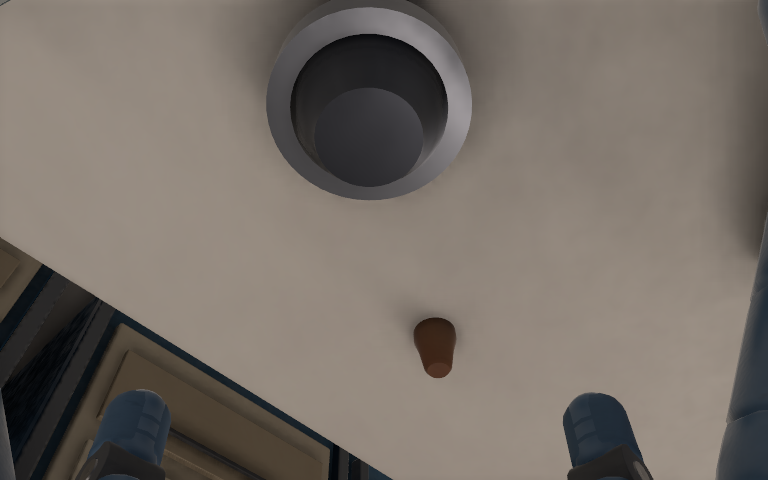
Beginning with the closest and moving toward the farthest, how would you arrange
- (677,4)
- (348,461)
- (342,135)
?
1. (342,135)
2. (677,4)
3. (348,461)

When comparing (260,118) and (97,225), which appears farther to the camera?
(97,225)

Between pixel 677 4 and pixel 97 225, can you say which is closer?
pixel 677 4

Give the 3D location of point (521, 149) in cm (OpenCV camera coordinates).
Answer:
(8.5, -5.6, 38.6)

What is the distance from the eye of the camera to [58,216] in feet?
1.34

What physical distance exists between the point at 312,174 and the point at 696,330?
32.5 cm

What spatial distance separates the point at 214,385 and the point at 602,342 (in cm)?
137.2

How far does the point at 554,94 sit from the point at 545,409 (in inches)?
11.10

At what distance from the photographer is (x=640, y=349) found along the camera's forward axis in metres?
0.49

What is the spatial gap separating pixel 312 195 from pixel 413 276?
0.312 feet

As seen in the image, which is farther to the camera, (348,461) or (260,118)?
(348,461)

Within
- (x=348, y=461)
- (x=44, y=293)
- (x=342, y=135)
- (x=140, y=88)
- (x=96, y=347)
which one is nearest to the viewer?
(x=342, y=135)

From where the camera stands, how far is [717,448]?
56.1 centimetres

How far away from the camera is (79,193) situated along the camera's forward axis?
40.0cm

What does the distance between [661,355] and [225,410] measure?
1.34 m

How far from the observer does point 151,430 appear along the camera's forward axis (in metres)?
0.20

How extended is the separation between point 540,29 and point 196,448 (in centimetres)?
138.8

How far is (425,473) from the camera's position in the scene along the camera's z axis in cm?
57.7

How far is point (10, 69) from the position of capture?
1.157ft

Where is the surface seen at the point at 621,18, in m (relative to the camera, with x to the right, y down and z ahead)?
(0.129, -0.121, 0.340)

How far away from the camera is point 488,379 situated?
505 mm

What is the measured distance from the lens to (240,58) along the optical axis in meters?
0.35

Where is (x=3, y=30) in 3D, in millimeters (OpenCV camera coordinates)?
(-207, -114, 340)
